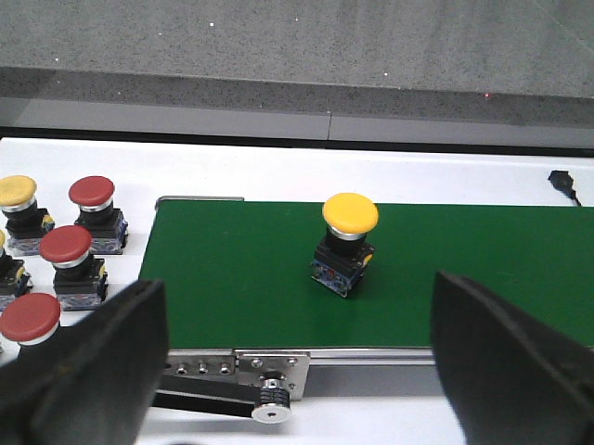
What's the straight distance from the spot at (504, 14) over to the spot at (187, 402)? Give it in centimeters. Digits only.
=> 76.3
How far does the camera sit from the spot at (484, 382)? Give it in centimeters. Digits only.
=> 9.0
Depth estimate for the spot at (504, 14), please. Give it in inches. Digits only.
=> 30.0
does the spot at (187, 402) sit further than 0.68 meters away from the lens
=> Nope.
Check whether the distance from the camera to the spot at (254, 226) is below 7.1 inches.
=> Nope.
